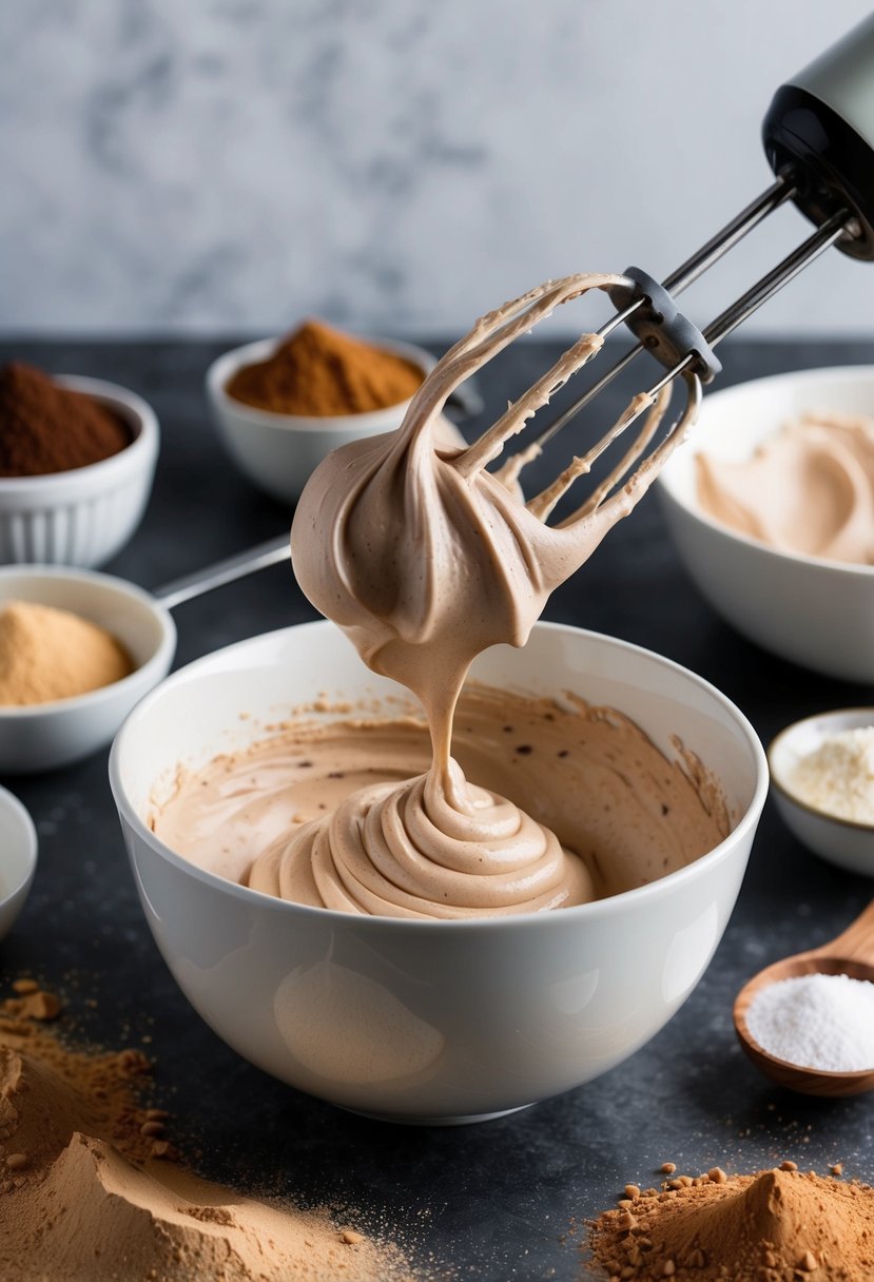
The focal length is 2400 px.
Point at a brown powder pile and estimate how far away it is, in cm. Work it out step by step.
Position in the image: (326, 377)
Edges: (228, 380), (423, 374)
Size in pixels = √((423 - 228)² + (380 - 374)²) = 195 px
Real size ≈ 8.7 cm
Distance from the camera = focal length × real size / size in pixels = 2400 × 8.7 / 195 = 107.1 cm
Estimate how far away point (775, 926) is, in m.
0.788
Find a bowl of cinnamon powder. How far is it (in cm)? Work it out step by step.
Position in the image: (309, 401)
Edges: (217, 426), (434, 362)
Size in pixels = √((434 - 217)² + (426 - 362)²) = 226 px
Real size ≈ 10.1 cm
Distance from the camera = focal length × real size / size in pixels = 2400 × 10.1 / 226 = 107.3 cm
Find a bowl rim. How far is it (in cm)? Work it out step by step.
Position in the image: (406, 921)
Edges: (119, 809), (755, 819)
Size in pixels = √((755 - 119)² + (819 - 809)²) = 636 px
Real size ≈ 17.0 cm
Distance from the camera = focal length × real size / size in pixels = 2400 × 17.0 / 636 = 64.2 cm
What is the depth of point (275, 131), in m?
1.303
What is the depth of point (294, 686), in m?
0.785
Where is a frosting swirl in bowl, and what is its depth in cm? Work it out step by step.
Position in the image: (424, 856)
Edges: (263, 854), (583, 865)
Size in pixels = √((583 - 263)² + (865 - 854)²) = 320 px
Real size ≈ 9.4 cm
Distance from the camera = focal length × real size / size in pixels = 2400 × 9.4 / 320 = 70.5 cm
